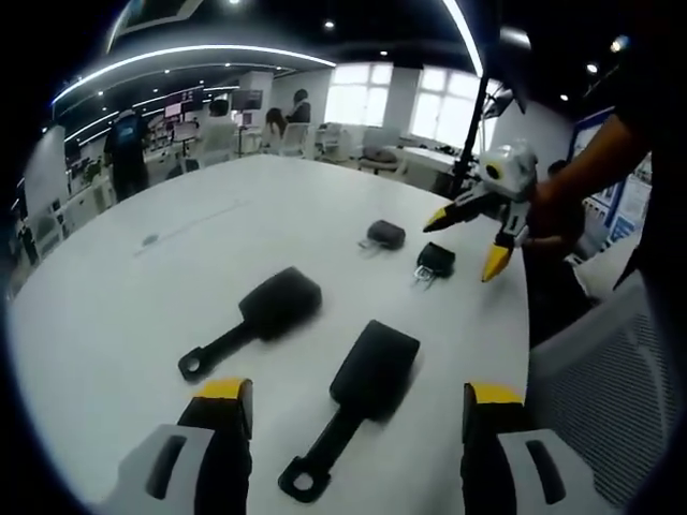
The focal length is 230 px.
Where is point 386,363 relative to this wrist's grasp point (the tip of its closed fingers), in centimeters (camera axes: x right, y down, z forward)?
(2.2, 0.7, 4.6)

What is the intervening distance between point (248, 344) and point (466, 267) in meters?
0.330

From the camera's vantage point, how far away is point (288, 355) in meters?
0.188

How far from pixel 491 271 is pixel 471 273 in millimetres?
90

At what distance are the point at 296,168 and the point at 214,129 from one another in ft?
7.553

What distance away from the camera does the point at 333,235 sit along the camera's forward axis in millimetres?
361

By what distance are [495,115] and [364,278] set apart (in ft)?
5.158

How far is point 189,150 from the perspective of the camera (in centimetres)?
201.0

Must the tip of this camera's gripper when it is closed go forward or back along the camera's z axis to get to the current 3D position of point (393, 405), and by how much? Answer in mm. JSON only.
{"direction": "forward", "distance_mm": 48}

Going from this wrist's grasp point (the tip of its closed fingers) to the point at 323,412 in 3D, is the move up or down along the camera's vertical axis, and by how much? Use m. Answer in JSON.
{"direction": "down", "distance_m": 0.047}

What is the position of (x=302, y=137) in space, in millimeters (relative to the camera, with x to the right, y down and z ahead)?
(-667, -1818, 2525)

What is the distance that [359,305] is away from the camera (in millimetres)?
249

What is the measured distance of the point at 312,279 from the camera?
272 millimetres

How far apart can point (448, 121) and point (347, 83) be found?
7.180ft

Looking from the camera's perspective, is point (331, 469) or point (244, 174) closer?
point (331, 469)

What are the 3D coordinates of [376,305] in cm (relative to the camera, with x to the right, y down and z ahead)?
(2.6, 3.2, 25.2)

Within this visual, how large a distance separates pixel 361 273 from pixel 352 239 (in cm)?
8.5

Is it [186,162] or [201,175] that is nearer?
[201,175]

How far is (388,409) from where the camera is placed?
0.160 m

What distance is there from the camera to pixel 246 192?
49.3cm

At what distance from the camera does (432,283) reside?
294 mm

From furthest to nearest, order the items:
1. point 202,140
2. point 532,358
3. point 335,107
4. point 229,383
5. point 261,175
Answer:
point 335,107, point 202,140, point 261,175, point 532,358, point 229,383

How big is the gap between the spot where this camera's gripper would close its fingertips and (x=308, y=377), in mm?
77

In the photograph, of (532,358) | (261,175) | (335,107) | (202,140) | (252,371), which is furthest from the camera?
(335,107)

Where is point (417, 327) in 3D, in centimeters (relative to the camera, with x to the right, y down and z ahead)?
(6.9, 5.5, 23.3)

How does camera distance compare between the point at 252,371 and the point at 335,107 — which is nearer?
the point at 252,371

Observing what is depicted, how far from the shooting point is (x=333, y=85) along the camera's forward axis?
3.494 m
